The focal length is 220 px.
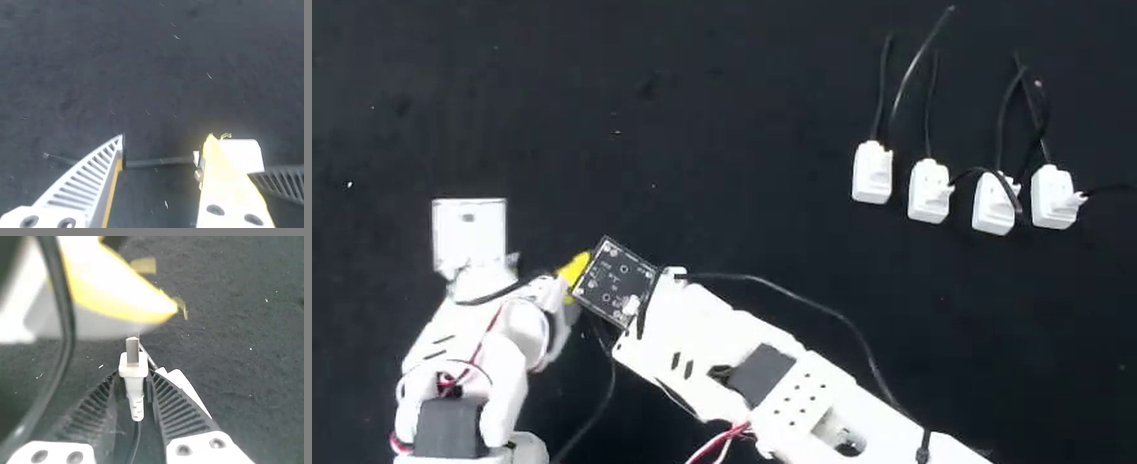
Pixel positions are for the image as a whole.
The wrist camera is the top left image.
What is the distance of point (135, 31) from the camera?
11.25 inches

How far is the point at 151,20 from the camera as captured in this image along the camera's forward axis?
11.69 inches

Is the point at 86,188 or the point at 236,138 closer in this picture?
the point at 86,188

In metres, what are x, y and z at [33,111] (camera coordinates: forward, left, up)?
(0.224, 0.117, 0.000)

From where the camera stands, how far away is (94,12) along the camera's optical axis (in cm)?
29.8

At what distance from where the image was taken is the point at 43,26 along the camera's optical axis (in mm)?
280

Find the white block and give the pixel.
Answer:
[240,149]

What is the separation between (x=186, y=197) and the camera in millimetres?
194

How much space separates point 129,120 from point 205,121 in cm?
8.1

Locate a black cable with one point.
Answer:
[156,163]

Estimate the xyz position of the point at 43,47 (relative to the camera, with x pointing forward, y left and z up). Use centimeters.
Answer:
(26.4, 12.6, 7.7)

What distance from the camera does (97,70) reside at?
0.25 metres

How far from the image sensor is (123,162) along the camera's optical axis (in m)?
0.12

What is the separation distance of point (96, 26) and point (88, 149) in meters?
0.17

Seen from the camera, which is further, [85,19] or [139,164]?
[85,19]

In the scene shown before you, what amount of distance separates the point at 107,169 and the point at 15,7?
306mm

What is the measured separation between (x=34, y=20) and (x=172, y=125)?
227 millimetres

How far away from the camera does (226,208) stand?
0.08 m

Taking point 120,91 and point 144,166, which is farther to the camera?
point 120,91
